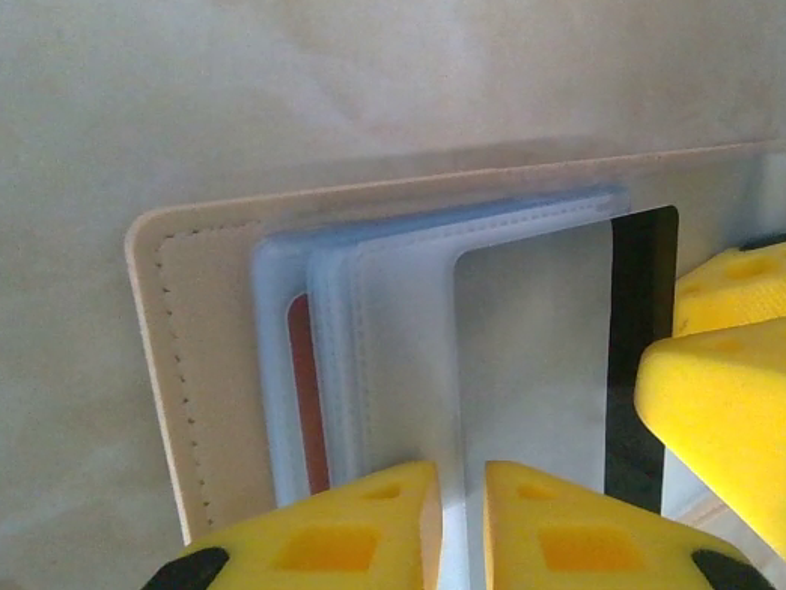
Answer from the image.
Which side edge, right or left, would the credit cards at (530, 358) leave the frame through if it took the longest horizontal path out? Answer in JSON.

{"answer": "left"}

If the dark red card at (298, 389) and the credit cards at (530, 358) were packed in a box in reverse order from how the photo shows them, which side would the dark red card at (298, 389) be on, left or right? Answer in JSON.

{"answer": "right"}

